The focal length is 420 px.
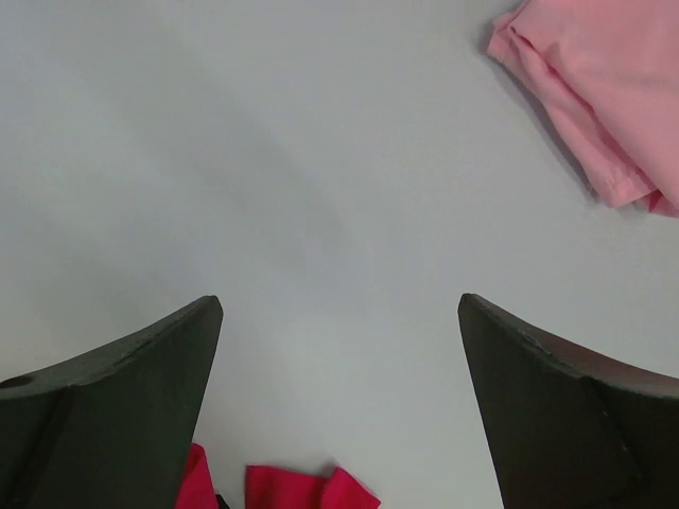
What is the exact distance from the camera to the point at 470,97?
0.315 metres

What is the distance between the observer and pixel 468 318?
141 millimetres

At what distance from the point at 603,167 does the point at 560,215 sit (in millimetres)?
47

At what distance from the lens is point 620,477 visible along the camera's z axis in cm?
6.7

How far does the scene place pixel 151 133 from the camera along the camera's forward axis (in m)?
0.295

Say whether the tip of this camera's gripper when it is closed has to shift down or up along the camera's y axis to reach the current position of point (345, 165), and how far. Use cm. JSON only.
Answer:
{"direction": "up", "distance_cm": 8.6}

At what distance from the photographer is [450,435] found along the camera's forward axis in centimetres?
33.0

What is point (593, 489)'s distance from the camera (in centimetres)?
7.4

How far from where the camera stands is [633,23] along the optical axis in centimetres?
31.3

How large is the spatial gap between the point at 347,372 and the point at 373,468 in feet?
0.267

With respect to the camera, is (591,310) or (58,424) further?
(591,310)

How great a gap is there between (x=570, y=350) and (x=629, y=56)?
32.6 cm

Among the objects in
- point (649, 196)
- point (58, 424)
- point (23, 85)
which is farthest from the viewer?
point (649, 196)

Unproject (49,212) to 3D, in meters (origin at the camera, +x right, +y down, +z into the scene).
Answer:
(-0.209, -0.032, 0.291)

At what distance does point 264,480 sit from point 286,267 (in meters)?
0.164

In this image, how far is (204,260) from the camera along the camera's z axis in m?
0.303

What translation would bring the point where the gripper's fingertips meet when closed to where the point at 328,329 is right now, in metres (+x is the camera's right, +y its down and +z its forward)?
(-0.009, 0.036, 0.166)

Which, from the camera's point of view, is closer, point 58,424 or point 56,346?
point 58,424

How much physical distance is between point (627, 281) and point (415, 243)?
7.15 inches

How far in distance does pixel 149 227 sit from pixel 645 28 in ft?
1.321

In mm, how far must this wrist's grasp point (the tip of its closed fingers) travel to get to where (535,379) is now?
73

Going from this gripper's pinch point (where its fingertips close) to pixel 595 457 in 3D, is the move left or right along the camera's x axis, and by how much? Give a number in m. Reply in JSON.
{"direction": "right", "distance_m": 0.045}

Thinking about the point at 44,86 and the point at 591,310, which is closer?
the point at 44,86

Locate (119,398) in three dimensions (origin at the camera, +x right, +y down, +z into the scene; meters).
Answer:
(-0.045, 0.028, 0.083)

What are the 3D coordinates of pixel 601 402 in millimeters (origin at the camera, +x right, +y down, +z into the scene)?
(43, 24, 69)

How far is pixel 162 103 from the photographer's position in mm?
295

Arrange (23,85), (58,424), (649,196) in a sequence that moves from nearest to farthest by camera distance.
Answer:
(58,424) → (23,85) → (649,196)
